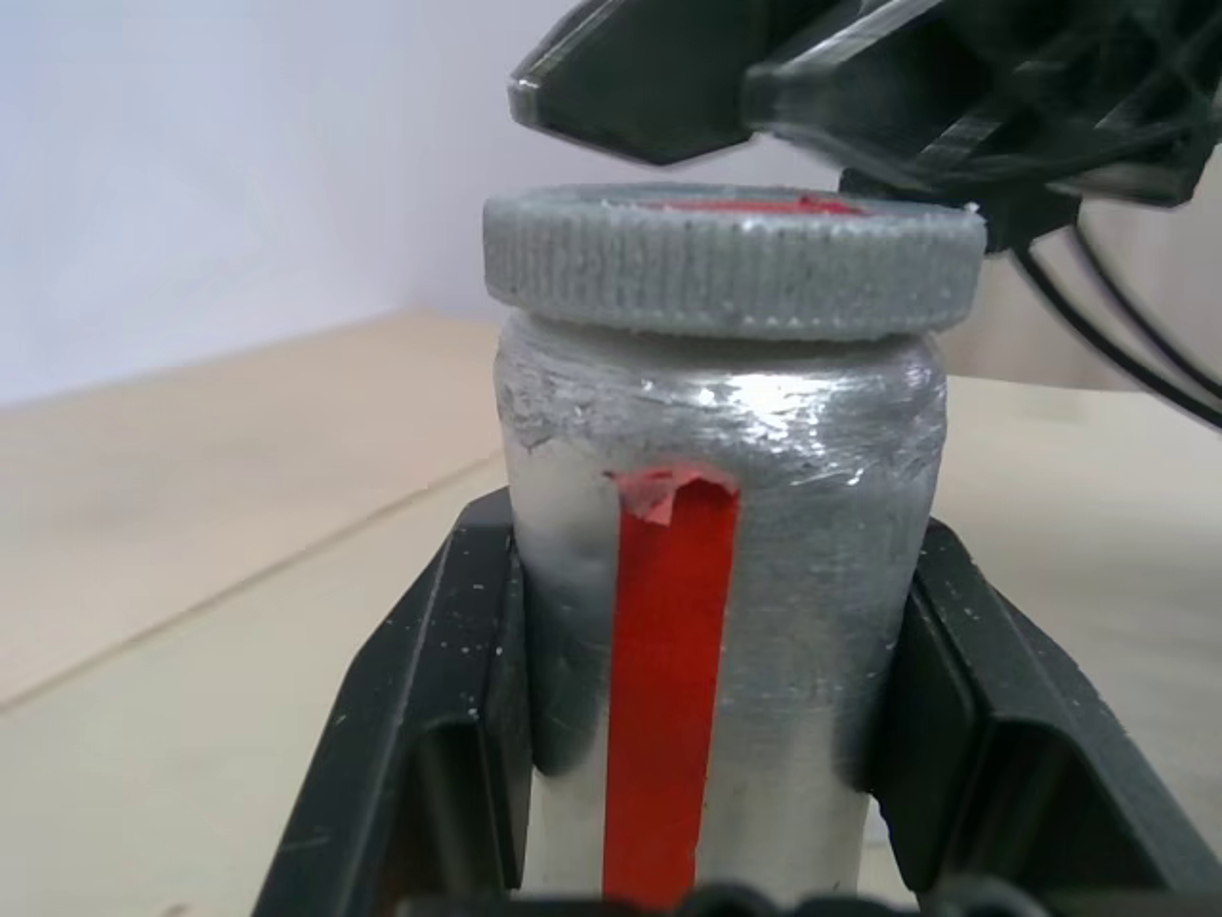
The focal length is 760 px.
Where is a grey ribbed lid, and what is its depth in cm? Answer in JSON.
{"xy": [680, 258], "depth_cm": 5.6}
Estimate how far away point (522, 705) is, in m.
0.072
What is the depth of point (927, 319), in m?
0.060
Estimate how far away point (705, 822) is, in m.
0.072
